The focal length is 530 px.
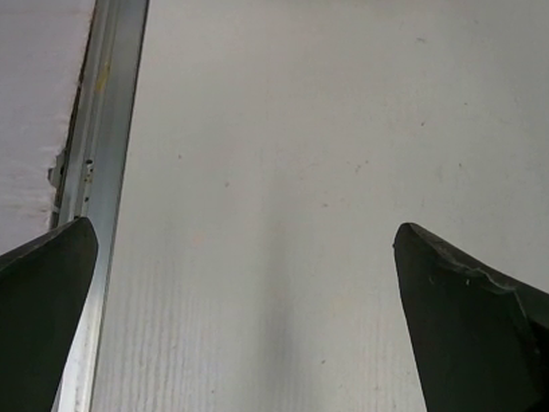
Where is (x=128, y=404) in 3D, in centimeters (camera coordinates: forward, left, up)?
(30.9, 8.5, -11.5)

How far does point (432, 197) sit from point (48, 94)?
0.901ft

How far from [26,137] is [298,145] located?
18.8 centimetres

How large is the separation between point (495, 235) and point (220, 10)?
9.89 inches

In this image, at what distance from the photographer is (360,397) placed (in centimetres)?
30.8

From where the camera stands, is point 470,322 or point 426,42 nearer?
point 470,322

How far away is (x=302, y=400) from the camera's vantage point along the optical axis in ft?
1.012

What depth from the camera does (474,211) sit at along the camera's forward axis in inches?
13.35

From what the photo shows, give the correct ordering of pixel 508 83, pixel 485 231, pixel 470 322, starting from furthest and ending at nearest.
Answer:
pixel 508 83
pixel 485 231
pixel 470 322

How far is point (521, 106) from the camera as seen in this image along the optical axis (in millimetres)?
360

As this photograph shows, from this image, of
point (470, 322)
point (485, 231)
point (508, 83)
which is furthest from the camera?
point (508, 83)

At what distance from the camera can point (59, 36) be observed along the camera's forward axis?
38.2 centimetres

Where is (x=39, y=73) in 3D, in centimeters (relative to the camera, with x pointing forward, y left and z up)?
(37.3, 17.1, 9.7)

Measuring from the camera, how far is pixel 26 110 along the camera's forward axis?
36.4 centimetres

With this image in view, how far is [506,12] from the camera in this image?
38.2 centimetres

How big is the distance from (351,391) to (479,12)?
0.926 ft

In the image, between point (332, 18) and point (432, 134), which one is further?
point (332, 18)

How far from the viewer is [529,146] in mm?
351

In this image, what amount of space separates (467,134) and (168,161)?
0.666 ft

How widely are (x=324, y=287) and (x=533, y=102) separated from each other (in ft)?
0.640

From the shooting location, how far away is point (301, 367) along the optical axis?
0.314 metres

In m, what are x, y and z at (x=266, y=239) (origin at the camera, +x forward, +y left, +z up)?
(0.336, 0.005, -0.021)
